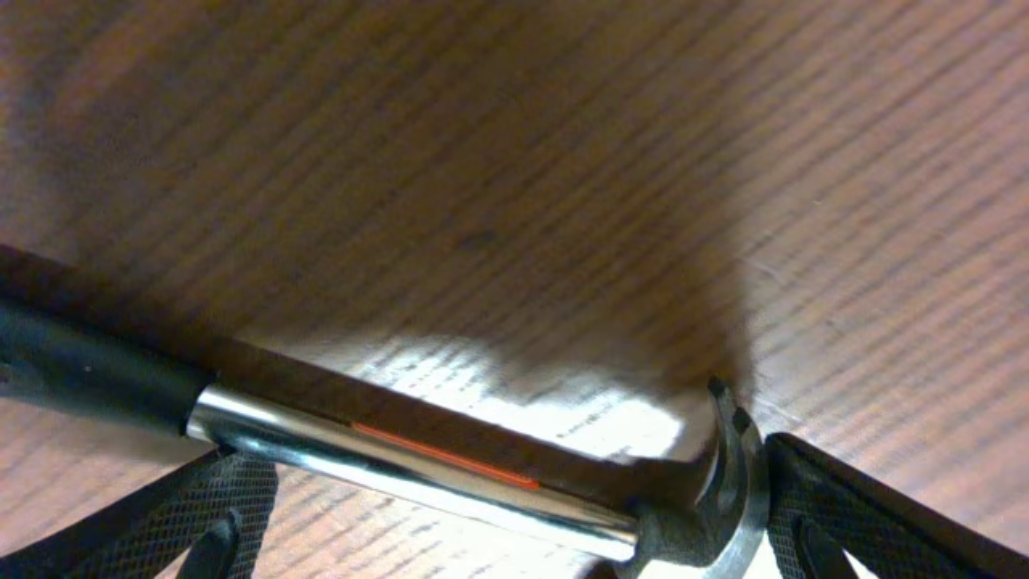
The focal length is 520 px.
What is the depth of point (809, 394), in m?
0.099
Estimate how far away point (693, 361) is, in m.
0.095
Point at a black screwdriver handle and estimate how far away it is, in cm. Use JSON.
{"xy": [76, 370], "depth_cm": 8.0}
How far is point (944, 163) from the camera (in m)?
0.085
